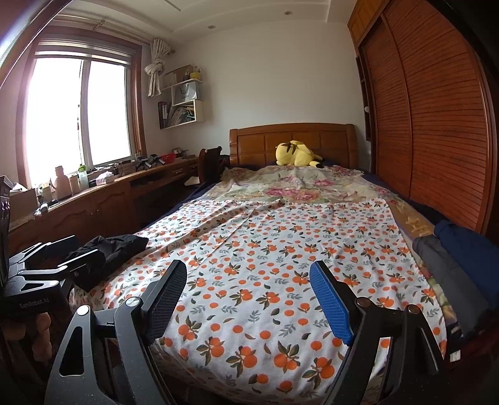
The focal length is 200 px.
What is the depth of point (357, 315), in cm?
6.8
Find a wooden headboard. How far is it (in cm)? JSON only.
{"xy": [253, 145], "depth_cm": 191.7}
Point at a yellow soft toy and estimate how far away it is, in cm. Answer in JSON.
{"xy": [293, 152], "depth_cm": 165.2}
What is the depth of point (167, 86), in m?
1.924
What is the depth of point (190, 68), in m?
1.816
